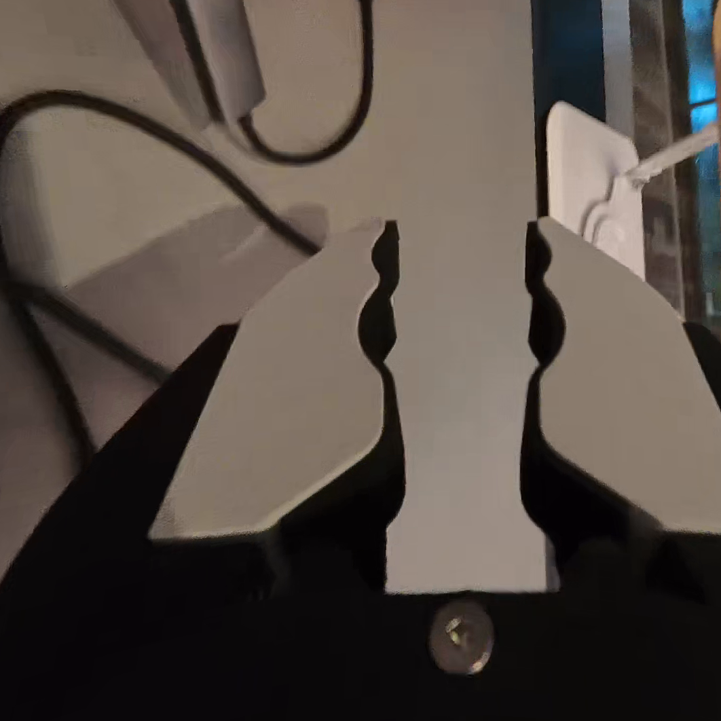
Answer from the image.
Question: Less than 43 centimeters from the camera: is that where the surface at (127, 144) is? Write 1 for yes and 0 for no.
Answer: 1

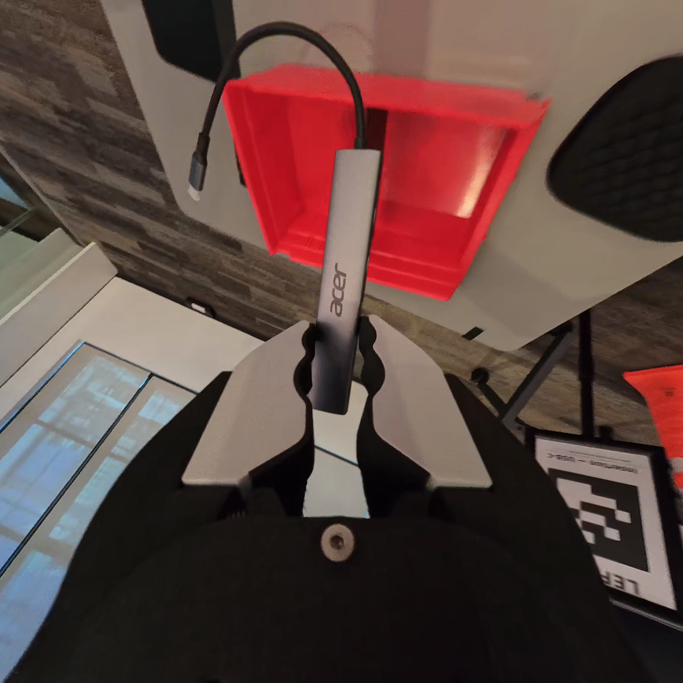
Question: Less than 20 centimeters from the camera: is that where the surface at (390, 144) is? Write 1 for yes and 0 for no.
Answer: 0

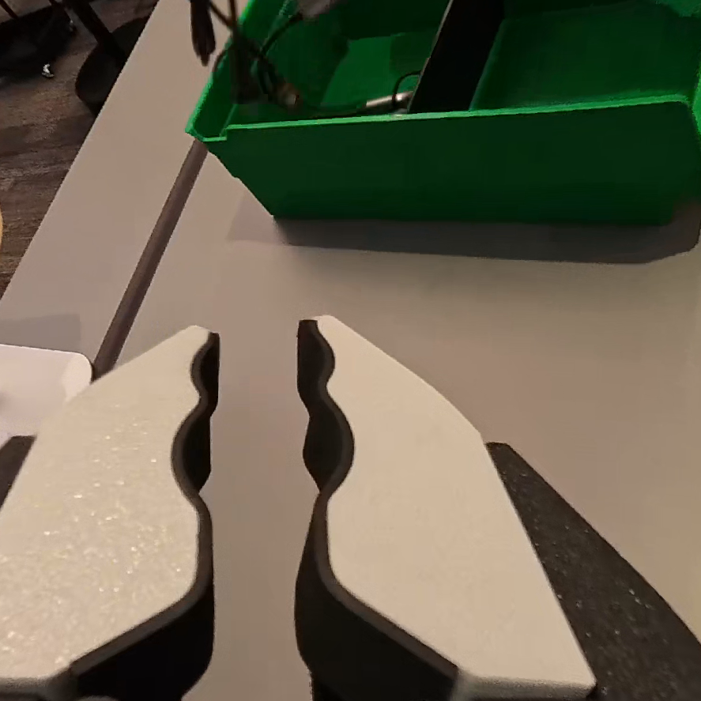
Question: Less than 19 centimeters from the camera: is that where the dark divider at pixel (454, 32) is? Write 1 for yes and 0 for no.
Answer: 0

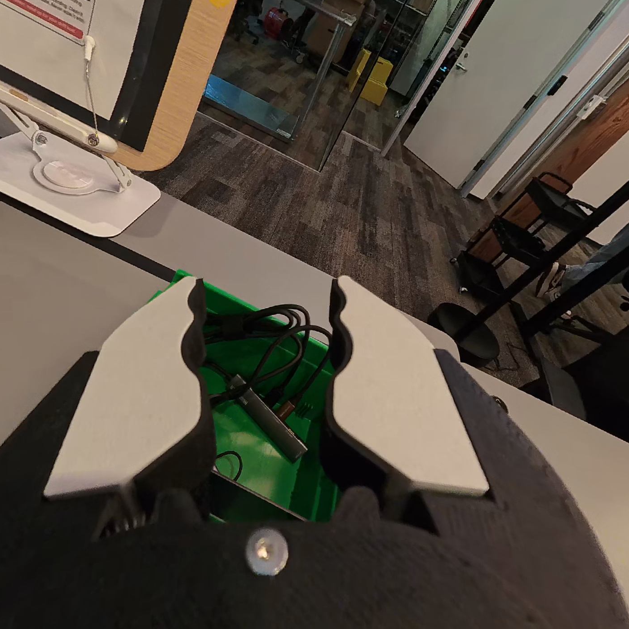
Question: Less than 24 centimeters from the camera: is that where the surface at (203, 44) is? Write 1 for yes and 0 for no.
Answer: 0

